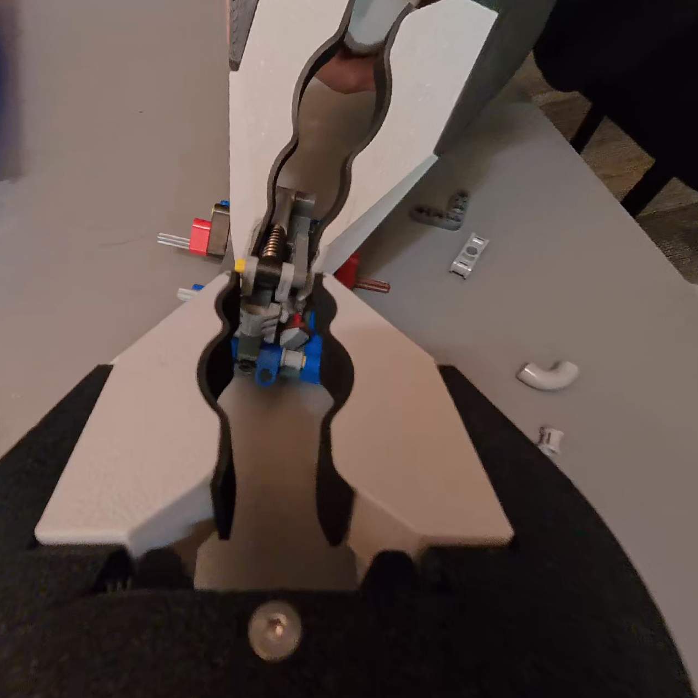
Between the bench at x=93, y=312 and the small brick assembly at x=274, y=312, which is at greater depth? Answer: The bench is more distant.
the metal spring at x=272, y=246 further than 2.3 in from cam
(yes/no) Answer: Yes.
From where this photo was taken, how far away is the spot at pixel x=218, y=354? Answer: Close to 3.9 in.
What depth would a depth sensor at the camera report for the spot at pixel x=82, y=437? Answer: Approximately 2.8 in.
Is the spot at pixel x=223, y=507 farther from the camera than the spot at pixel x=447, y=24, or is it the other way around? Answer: Farther: the spot at pixel x=447, y=24
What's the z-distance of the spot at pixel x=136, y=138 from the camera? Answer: Approximately 8.9 in.
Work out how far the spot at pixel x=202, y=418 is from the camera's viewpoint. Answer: I'd say 3.1 in.
